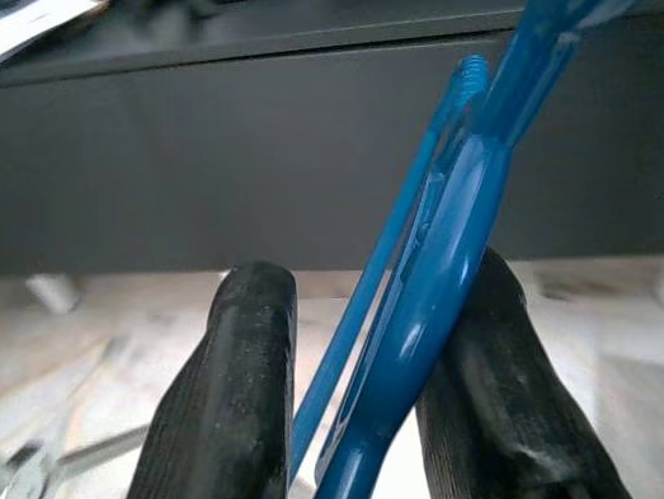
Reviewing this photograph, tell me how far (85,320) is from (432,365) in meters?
1.075

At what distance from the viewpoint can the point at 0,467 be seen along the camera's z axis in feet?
1.566

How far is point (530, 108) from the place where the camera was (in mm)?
66

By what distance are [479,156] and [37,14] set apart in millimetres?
648

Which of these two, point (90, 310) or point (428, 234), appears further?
point (90, 310)

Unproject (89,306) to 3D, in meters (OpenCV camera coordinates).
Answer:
(-0.495, 0.118, 1.034)

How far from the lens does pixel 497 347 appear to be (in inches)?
2.54

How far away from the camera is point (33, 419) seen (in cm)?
87.5

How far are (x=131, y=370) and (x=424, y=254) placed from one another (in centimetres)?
95.0

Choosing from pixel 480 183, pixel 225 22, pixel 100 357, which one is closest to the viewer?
pixel 480 183

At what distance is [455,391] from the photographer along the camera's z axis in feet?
0.214

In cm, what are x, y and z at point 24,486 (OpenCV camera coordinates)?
(-29.9, 23.1, 48.7)

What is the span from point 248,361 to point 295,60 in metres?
0.463

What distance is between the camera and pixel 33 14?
21.96 inches

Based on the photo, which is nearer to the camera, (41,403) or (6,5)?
(6,5)

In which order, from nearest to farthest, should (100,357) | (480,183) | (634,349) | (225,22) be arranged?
(480,183) < (225,22) < (634,349) < (100,357)

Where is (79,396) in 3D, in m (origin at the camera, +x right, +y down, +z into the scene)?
(-0.448, 0.262, 0.894)

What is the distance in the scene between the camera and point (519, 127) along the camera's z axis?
69 mm

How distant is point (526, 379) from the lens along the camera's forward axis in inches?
2.39

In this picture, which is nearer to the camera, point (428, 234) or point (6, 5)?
point (428, 234)

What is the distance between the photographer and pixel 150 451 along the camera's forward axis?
59 millimetres

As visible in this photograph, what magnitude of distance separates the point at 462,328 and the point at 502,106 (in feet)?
0.097

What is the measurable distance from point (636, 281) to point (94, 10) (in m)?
0.924
